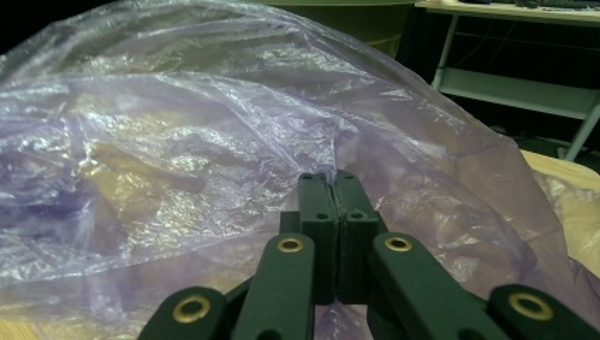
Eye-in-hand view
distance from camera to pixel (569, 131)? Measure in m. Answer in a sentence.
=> The scene depth at pixel (569, 131) is 1.74 metres.
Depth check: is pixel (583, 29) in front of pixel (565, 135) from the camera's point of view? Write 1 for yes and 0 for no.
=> 1
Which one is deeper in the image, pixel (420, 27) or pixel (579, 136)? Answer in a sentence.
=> Between pixel (579, 136) and pixel (420, 27), the more distant from the lens is pixel (420, 27).
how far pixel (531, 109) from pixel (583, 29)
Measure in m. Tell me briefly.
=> Straight-line distance, pixel (531, 109) to pixel (583, 29): 0.41 metres.
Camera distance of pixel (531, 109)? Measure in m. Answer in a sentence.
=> By my estimate, pixel (531, 109) is 1.64 metres from the camera.
